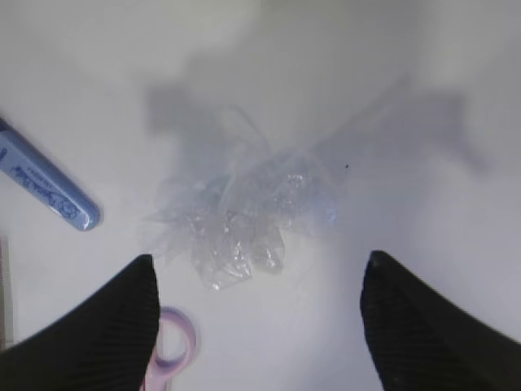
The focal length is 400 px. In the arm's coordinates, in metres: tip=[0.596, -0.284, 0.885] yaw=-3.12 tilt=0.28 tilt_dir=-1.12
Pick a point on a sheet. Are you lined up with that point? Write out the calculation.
Sheet: pixel (245, 215)
Where the gripper would land: (275, 200)
Error right in the picture ≈ -0.015 m
Error up in the picture ≈ -0.009 m
Picture right, in the arm's axes = (cos(yaw), sin(yaw)) = (cos(-3.12), sin(-3.12)) = (-1.000, -0.022)
Picture up, in the arm's axes = (-sin(yaw), cos(yaw)) = (0.022, -1.000)
Move = error right · picture right + error up · picture up = -0.015 · (-1.000, -0.022) + (-0.009) · (0.022, -1.000) = (0.015, 0.009) m
Target = tip + move = (0.596, -0.284) + (0.015, 0.009) = (0.611, -0.275) m
Length of the move = √(0.015² + 0.009²) = 0.017 m
Lined up (within 0.02 m)? 0.017 < 0.02, so yes
